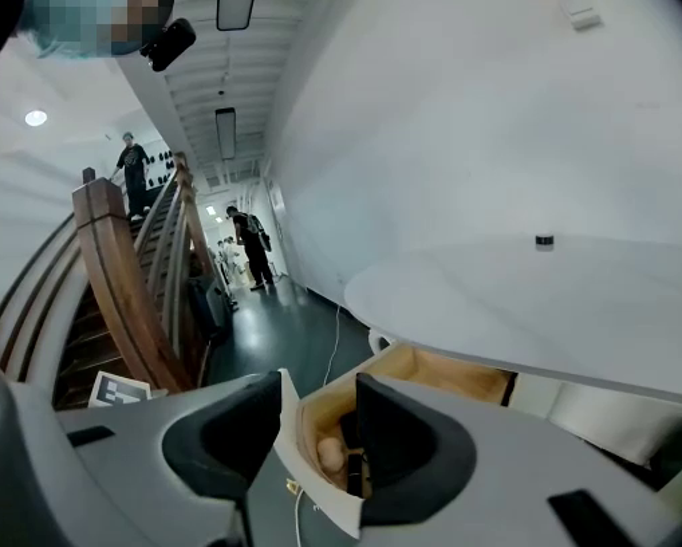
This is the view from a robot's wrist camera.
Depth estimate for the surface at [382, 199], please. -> 1.06 m.
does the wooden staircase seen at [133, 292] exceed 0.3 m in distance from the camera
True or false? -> True.
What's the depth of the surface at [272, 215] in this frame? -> 3.55 m.
